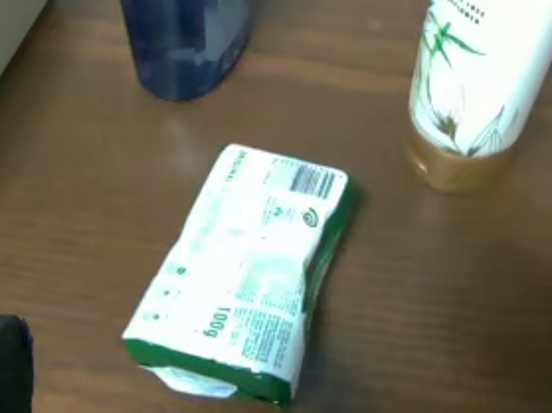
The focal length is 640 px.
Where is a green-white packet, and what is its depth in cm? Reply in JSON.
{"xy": [218, 327], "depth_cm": 19.7}
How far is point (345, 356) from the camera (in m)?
0.225
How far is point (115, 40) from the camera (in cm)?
33.1
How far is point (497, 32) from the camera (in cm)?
21.2
